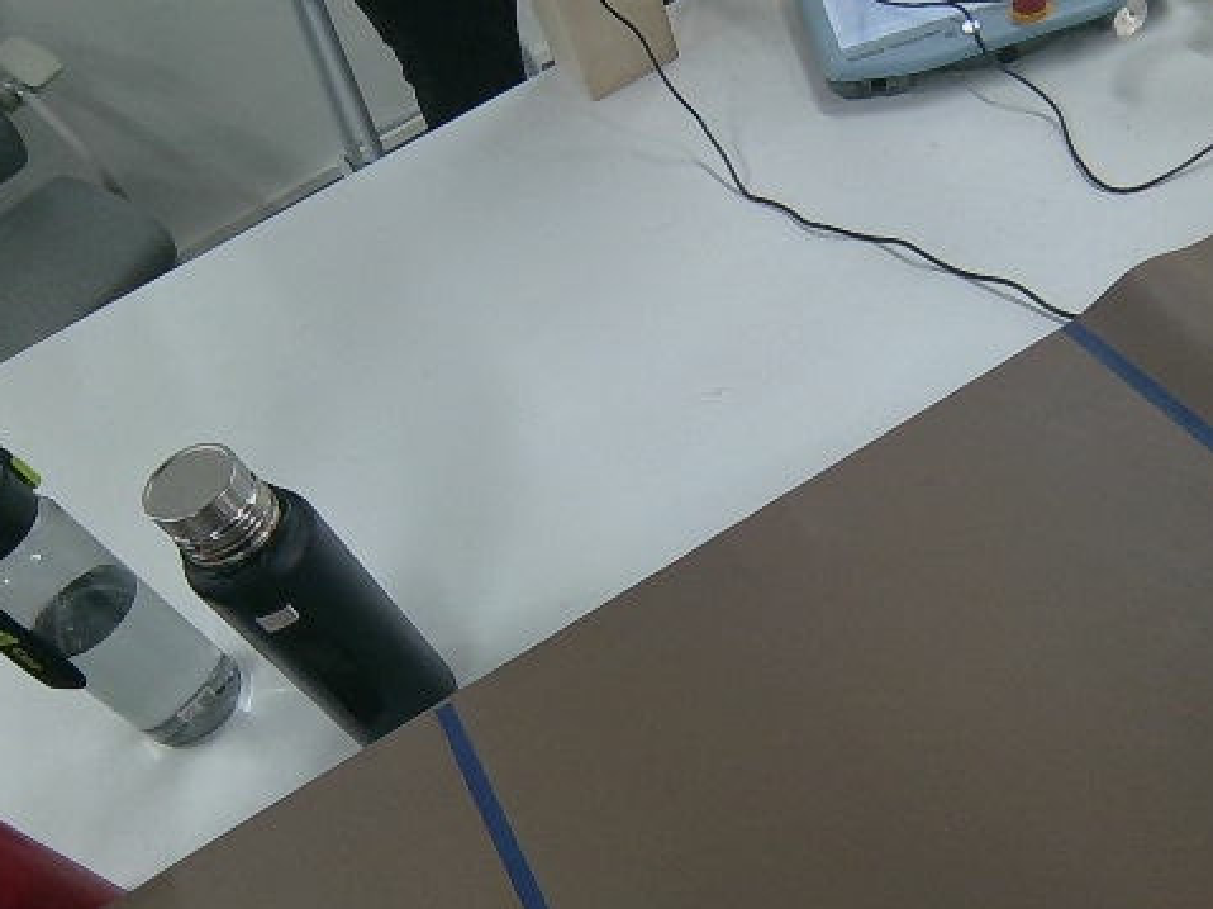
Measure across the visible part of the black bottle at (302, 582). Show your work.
Actual size ≈ 6.5 cm
Edges: (247, 638), (340, 545)
Size in the image = √((340 − 247)² + (638 − 545)²) = 132 px
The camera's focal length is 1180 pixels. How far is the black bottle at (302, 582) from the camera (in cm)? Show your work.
Depth = focal length × actual size ÷ size in the image = 1180 × 6.5 ÷ 132 = 58.1 cm
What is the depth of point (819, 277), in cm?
88.8
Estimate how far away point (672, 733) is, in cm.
57.0
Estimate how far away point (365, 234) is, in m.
1.045
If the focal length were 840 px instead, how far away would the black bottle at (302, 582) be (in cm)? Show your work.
Depth = focal length × actual size ÷ size in the image = 840 × 6.5 ÷ 132 = 41.4 cm
